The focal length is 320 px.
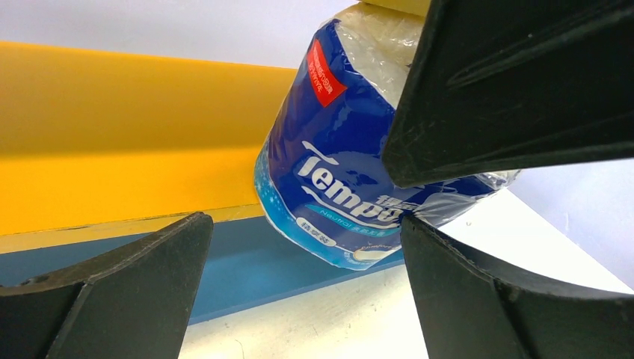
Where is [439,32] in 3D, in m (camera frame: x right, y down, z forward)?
(0.028, -0.034, 0.072)

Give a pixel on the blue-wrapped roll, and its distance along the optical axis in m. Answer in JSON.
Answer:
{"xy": [330, 172], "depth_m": 0.126}

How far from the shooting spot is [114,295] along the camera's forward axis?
3.11 inches

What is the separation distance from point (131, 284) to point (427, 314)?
0.095 meters

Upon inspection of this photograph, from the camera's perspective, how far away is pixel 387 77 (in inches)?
4.55

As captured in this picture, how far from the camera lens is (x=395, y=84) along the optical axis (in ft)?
0.378

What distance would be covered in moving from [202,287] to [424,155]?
26.1 cm

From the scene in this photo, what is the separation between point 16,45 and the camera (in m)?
0.249

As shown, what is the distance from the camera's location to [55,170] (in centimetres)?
17.5

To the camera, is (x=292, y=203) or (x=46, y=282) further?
(x=292, y=203)

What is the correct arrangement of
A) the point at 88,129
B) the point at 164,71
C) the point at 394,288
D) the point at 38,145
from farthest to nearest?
the point at 394,288
the point at 164,71
the point at 88,129
the point at 38,145

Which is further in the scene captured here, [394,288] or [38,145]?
[394,288]

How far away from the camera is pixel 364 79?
4.29 inches

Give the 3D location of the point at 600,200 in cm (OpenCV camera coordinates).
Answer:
(48.4, 2.9, 54.2)

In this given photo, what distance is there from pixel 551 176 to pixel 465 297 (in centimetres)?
65.1

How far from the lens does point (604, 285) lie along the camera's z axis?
0.476 meters

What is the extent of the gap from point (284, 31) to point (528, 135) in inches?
19.56

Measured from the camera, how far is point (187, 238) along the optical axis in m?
0.123
